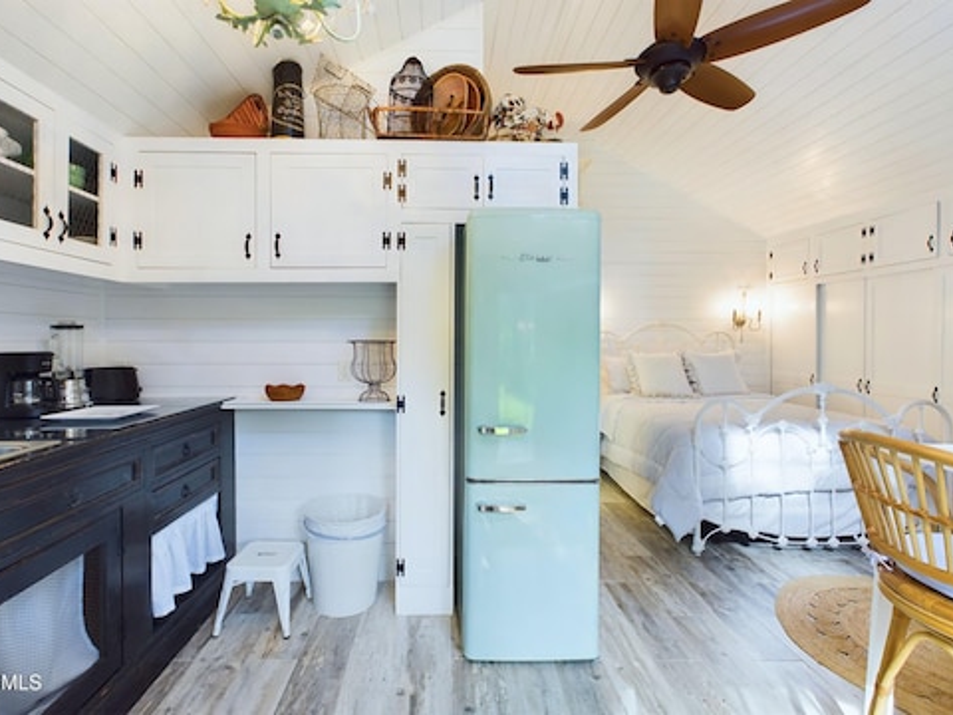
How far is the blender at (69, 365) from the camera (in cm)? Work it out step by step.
Opposite edges: (66, 321), (72, 408)
Real span ~ 39.5 cm
Span in pixels = sqrt((72 - 66)**2 + (408 - 321)**2) = 87 px
Focal length ~ 500 px
Depth = focal length * real span / span in pixels = 500 * 39.5 / 87 = 227.0 cm
